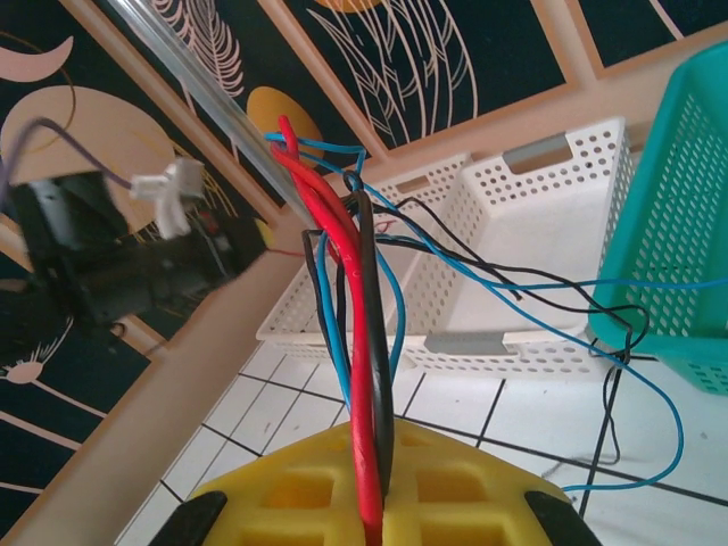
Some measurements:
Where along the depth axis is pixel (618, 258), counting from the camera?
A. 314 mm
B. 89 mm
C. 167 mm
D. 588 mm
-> A
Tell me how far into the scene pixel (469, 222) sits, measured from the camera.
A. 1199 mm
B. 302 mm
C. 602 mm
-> C
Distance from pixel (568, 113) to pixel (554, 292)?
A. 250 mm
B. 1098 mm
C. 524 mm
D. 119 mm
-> A
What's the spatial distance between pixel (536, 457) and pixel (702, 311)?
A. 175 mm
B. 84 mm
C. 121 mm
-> A
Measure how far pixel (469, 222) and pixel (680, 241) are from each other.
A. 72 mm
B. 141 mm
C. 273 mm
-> C
